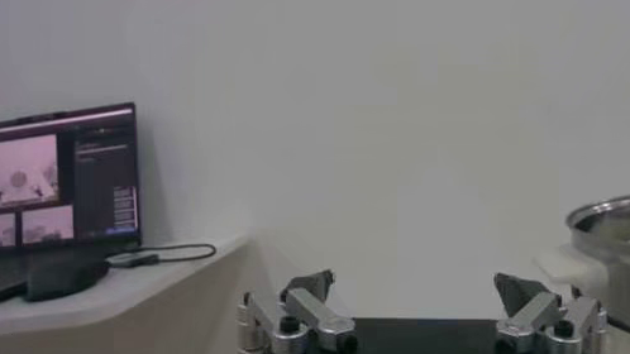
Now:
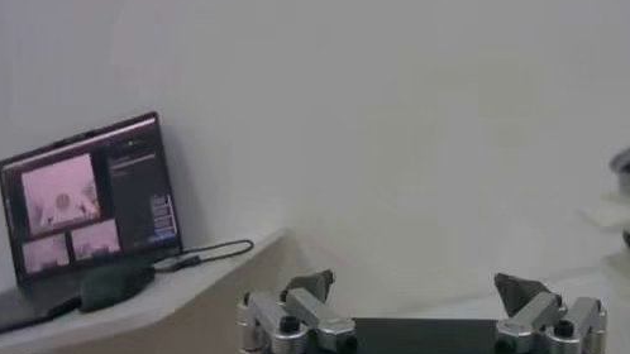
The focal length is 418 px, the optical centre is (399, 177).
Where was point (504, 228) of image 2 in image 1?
[464, 262]
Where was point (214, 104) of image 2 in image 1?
[195, 103]
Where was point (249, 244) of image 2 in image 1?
[212, 249]
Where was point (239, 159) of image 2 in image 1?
[213, 162]
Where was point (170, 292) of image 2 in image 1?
[124, 289]
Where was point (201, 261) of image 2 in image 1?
[160, 260]
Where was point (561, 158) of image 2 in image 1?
[525, 203]
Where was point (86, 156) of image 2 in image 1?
[52, 137]
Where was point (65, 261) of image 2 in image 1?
[11, 242]
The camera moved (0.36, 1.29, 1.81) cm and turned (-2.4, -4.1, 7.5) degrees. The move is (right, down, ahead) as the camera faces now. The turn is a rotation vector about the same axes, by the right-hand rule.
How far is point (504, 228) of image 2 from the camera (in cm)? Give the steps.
In image 1: (464, 262)
Lens distortion: small
Corrected for the turn = (464, 262) rotated by (2.4, 4.1, -7.5) degrees = (504, 234)
Shift in y = 234 - 228 = 6 px, too small to triangulate
Depth by eye ≈ 69.8 cm
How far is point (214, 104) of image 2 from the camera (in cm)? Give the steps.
In image 1: (195, 103)
Lens distortion: small
Corrected for the turn = (195, 103) rotated by (2.4, 4.1, -7.5) degrees = (221, 112)
Shift in y = 112 - 104 = 8 px, too small to triangulate
Depth by eye ≈ 75.6 cm
